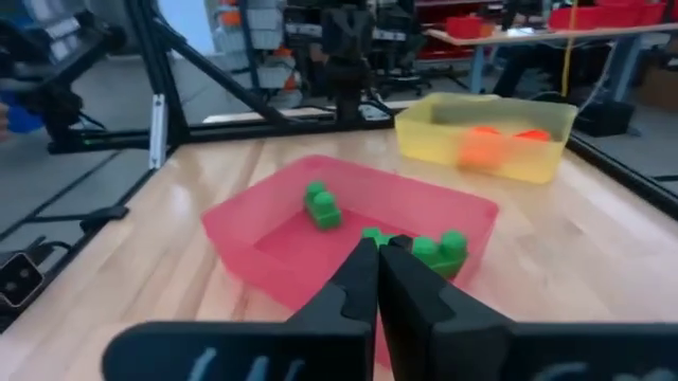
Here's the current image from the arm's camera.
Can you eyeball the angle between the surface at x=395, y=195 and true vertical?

~6 degrees

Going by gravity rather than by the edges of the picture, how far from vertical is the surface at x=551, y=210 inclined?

~90 degrees

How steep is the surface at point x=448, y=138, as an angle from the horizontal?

~87 degrees

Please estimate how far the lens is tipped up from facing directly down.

~59 degrees

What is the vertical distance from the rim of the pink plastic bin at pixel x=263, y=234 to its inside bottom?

~2.5 inches

